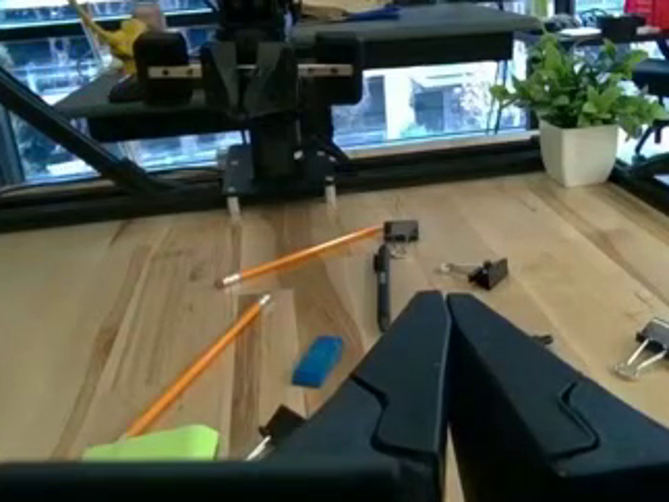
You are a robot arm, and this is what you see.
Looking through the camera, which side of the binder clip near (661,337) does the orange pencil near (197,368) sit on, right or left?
left

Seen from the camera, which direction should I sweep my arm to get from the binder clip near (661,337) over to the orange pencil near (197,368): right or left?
left

